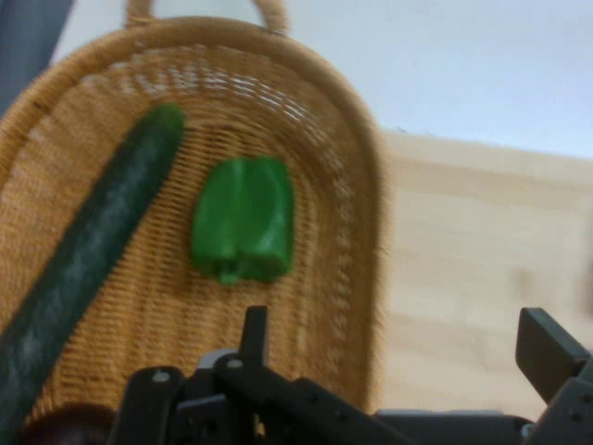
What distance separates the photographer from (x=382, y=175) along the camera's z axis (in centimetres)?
34.1

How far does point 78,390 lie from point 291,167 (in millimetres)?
213

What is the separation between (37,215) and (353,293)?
0.767 feet

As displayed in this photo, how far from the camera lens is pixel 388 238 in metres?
0.332

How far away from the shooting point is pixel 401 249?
41.3cm

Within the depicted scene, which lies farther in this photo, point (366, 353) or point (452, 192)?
point (452, 192)

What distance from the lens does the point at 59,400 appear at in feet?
1.206

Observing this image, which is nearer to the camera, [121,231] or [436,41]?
[121,231]

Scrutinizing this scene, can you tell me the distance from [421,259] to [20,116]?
0.995 ft

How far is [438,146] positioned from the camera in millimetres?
435

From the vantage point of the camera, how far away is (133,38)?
15.99 inches

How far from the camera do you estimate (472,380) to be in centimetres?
38.7

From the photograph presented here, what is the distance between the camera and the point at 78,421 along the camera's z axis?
338 millimetres

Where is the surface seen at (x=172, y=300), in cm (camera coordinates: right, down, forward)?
(-8.8, 5.6, 39.7)

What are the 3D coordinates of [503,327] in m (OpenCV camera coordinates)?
(0.145, 0.074, 0.396)

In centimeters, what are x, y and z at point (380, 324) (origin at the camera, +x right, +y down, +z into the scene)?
(4.7, 5.8, 32.0)

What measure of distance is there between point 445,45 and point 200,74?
0.653ft

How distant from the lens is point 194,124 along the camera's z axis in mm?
432

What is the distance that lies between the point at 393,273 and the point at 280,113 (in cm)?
14.5

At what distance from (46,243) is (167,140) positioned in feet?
0.373
